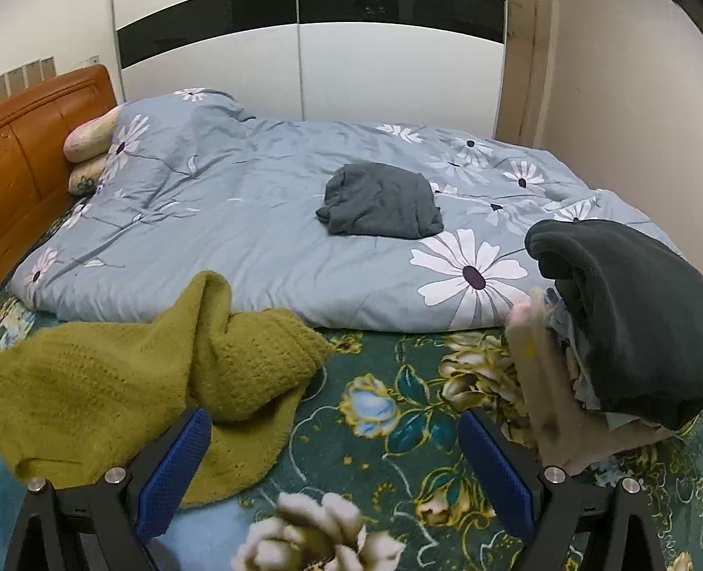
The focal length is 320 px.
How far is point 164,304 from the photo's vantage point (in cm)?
42.6

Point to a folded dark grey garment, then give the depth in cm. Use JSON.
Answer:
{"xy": [380, 200], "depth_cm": 55.4}

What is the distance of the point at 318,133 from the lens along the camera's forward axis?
3.591ft

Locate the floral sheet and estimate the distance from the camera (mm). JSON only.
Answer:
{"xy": [385, 481], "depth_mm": 280}

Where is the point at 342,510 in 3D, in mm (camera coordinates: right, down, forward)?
(-6, 224, 255)

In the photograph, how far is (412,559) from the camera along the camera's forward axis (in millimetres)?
213

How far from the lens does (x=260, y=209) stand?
0.630 metres

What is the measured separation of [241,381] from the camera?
30.0 cm

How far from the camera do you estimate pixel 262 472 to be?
270mm

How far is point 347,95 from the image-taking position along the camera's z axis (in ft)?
4.573

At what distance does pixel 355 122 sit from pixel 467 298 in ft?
3.481

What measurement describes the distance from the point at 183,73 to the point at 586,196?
1.849 metres

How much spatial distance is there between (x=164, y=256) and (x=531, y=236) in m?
0.586

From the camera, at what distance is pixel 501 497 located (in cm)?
6.8

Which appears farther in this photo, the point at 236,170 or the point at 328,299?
the point at 236,170

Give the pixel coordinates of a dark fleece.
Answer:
(640, 318)

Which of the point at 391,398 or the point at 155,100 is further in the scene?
the point at 155,100

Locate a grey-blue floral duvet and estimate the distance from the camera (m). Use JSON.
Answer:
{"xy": [257, 216], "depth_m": 0.608}

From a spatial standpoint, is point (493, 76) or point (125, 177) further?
point (493, 76)

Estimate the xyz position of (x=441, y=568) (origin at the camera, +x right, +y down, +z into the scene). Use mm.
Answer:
(95, 268, 202)

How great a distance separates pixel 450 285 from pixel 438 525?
31.7 centimetres
